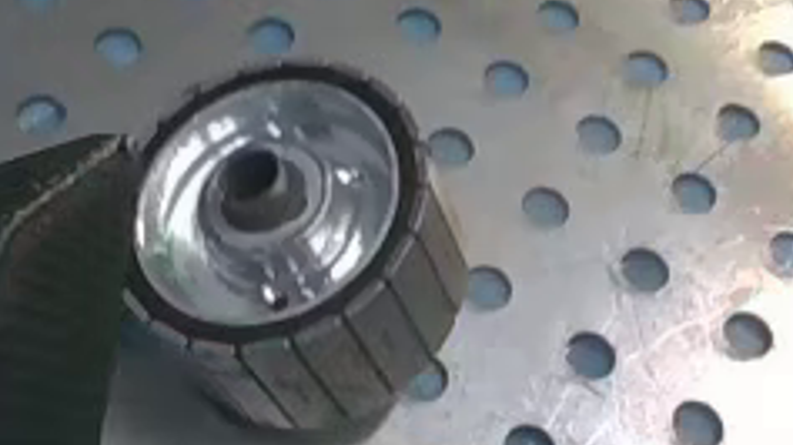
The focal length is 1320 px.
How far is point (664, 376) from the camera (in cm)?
16.0
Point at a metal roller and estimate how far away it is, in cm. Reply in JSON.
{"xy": [302, 272], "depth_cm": 13.7}
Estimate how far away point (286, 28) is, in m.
0.19
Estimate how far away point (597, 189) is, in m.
0.18
